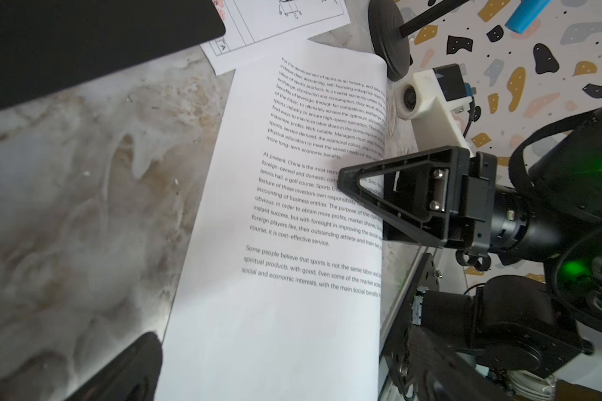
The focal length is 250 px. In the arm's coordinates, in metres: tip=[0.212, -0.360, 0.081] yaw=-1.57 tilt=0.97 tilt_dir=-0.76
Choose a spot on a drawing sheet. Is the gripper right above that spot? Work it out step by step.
Drawing sheet: at (281, 2)
Spot straight below the gripper: (197, 316)
Gap right in the picture ≈ 0.059 m
Gap up in the picture ≈ 0.230 m
Picture right, in the arm's axes = (cos(yaw), sin(yaw)) = (cos(-1.57), sin(-1.57)) = (0.001, -1.000)
Picture up, in the arm's axes = (-sin(yaw), cos(yaw)) = (1.000, 0.001)
Move = gap right × picture right + gap up × picture up = 0.059 × (0.001, -1.000) + 0.230 × (1.000, 0.001) = (0.230, -0.059) m
Target = tip + move = (0.212, -0.360) + (0.230, -0.059) = (0.442, -0.419) m
Length of the move = √(0.230² + (-0.059)²) = 0.237 m
Lined up (within 0.02 m)? 0.237 ≥ 0.02, so no
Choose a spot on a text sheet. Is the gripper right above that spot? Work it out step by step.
Text sheet: at (281, 278)
Spot straight below the gripper: (197, 316)
Gap right in the picture ≈ 0.046 m
Gap up in the picture ≈ 0.017 m
Picture right, in the arm's axes = (cos(yaw), sin(yaw)) = (cos(-1.57), sin(-1.57)) = (0.001, -1.000)
Picture up, in the arm's axes = (-sin(yaw), cos(yaw)) = (1.000, 0.001)
Move = gap right × picture right + gap up × picture up = 0.046 × (0.001, -1.000) + 0.017 × (1.000, 0.001) = (0.017, -0.046) m
Target = tip + move = (0.212, -0.360) + (0.017, -0.046) = (0.229, -0.406) m
Length of the move = √(0.017² + (-0.046)²) = 0.049 m
Lined up (within 0.02 m)? 0.049 ≥ 0.02, so no
